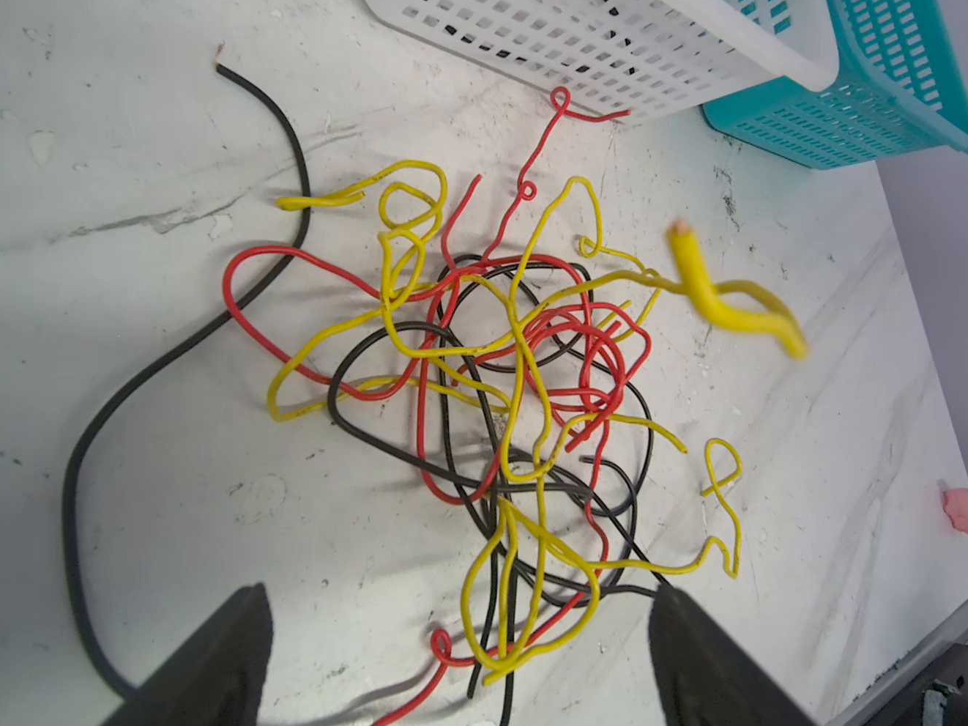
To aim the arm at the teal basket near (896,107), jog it 27.7 cm to the right and 6.9 cm up.
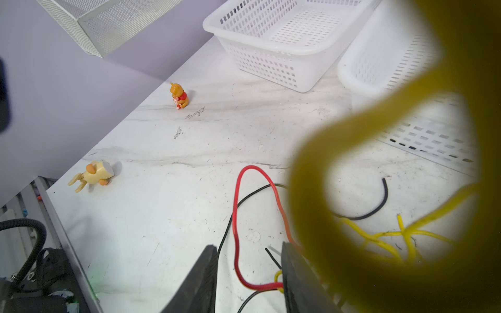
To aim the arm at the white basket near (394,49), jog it 26.1 cm to the right and 9.9 cm up.
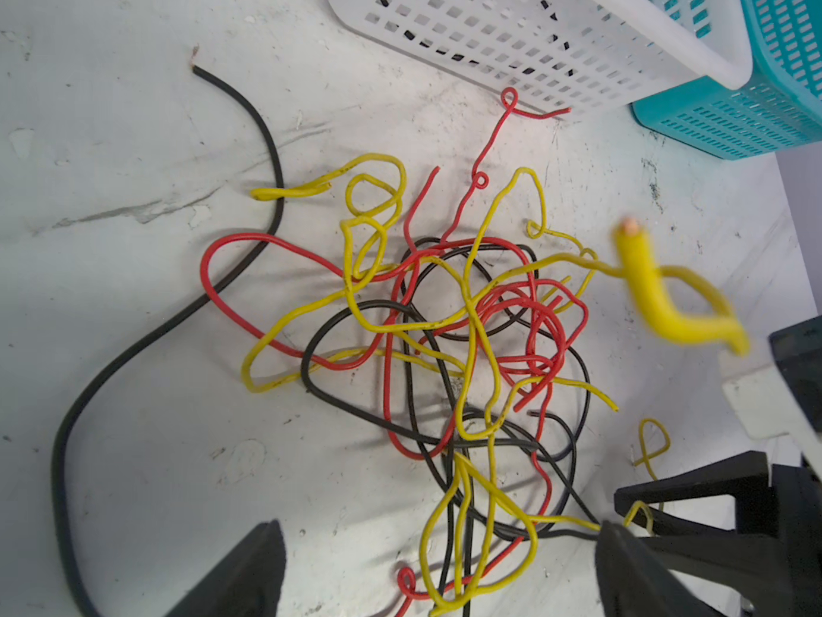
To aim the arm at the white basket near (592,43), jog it 8.1 cm to the right and 11.4 cm up.
